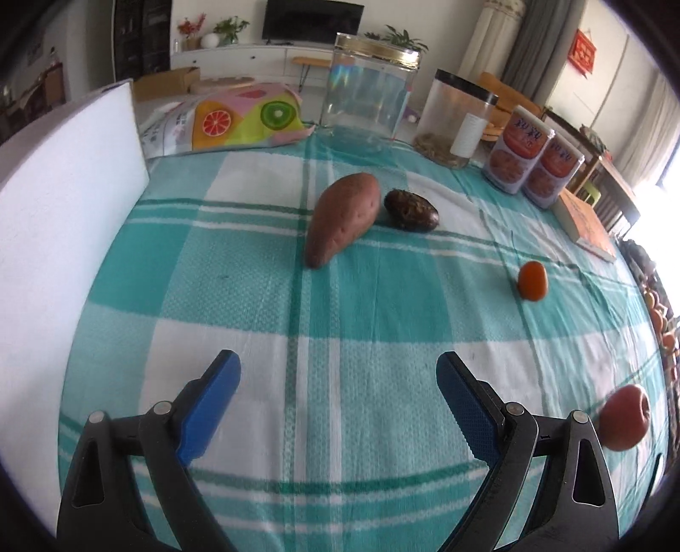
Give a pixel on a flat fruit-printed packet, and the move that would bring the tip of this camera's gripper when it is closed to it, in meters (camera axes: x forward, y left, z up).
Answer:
[238,121], offset (0.074, 0.093, 0.187)

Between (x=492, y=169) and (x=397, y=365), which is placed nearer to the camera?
(x=397, y=365)

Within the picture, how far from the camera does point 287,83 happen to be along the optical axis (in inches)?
73.23

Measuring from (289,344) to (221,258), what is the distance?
0.07 metres

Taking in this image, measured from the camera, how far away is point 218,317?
0.428 ft

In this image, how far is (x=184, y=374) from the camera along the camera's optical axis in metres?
0.11

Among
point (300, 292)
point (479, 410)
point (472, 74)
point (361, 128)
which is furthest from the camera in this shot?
point (472, 74)

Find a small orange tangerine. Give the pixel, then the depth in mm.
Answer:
[532,280], 171 mm

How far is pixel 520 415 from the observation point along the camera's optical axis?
0.06m

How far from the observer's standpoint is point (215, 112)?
0.648 feet

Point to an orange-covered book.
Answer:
(589, 223)

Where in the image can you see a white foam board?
(64, 238)

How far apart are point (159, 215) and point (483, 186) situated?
1.164ft

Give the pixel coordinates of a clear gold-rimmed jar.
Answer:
(370, 89)

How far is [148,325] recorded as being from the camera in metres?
0.12

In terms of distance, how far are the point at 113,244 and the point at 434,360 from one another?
233mm

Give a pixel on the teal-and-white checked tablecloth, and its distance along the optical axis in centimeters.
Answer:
(238, 289), 14.3 centimeters

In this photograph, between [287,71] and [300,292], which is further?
[287,71]

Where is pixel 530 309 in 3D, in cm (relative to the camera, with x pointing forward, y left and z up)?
(18.0, -16.6, -2.4)

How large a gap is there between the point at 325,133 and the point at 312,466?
0.29 m

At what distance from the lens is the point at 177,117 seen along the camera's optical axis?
7.46 inches

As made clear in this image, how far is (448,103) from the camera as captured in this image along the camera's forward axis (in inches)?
9.23

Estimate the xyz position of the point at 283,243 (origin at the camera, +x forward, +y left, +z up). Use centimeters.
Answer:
(16.8, 3.5, 2.5)
